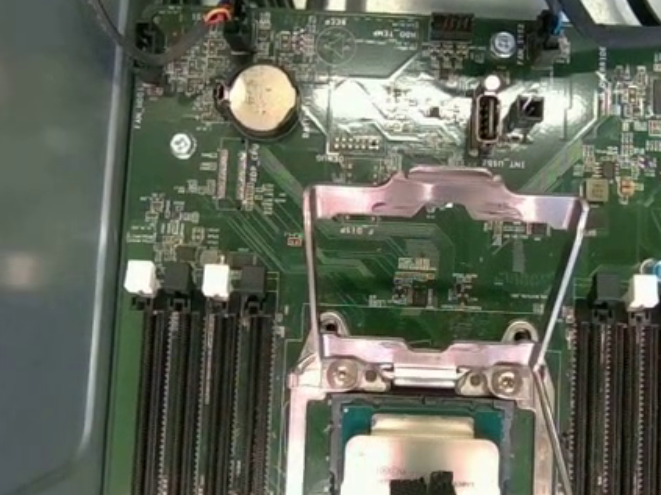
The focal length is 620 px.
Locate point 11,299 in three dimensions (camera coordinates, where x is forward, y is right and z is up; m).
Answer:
(0.142, -0.070, -0.011)

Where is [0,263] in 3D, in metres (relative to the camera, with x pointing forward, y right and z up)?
(0.138, -0.070, -0.003)

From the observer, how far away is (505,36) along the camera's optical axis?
0.603ft

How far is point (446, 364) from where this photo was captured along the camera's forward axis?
0.563ft

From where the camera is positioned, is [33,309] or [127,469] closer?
[33,309]

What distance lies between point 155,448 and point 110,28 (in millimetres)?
114

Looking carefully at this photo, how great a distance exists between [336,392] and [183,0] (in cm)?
13.5

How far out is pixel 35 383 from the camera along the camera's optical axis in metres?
0.152

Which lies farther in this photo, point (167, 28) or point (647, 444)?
point (167, 28)

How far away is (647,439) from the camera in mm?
167

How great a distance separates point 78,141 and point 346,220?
0.075m

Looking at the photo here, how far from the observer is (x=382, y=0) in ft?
0.668

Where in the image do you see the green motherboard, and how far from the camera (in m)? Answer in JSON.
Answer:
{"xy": [408, 105], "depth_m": 0.185}

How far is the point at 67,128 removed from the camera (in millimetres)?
163

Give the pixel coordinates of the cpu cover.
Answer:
(439, 191)

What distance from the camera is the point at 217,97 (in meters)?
0.182

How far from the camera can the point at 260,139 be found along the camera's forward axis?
0.187 meters

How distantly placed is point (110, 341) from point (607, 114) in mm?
161
